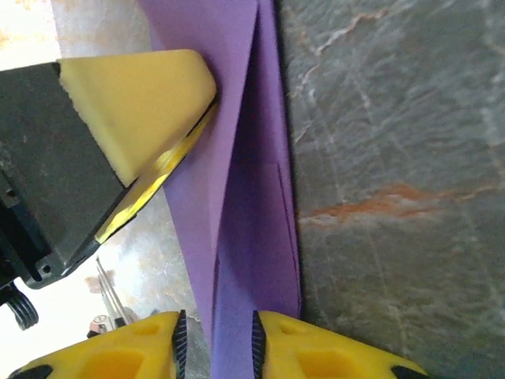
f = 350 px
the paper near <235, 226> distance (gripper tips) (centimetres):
3.1
